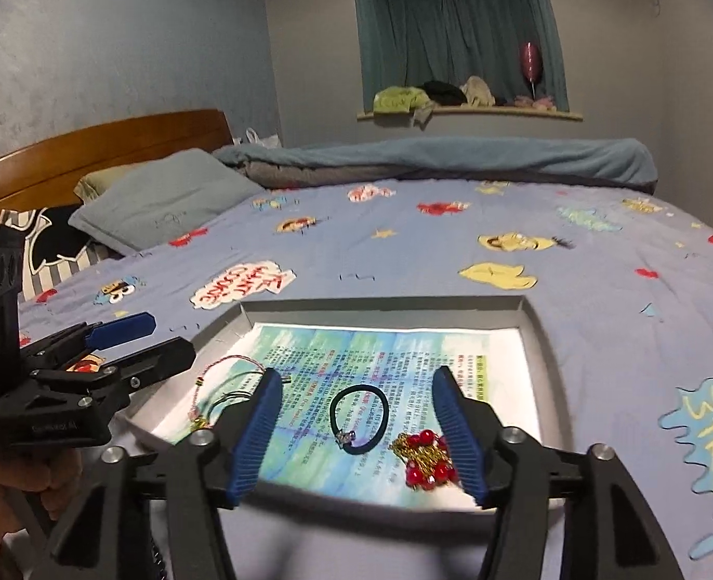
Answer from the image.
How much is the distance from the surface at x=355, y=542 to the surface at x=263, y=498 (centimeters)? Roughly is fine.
6 cm
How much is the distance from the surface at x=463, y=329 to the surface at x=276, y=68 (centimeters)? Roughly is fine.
265 cm
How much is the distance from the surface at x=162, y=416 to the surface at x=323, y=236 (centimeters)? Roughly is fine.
46 cm
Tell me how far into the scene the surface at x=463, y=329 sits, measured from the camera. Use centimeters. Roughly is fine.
27 cm
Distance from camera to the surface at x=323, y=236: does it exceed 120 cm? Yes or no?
no
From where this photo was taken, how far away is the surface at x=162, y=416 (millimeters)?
219 mm
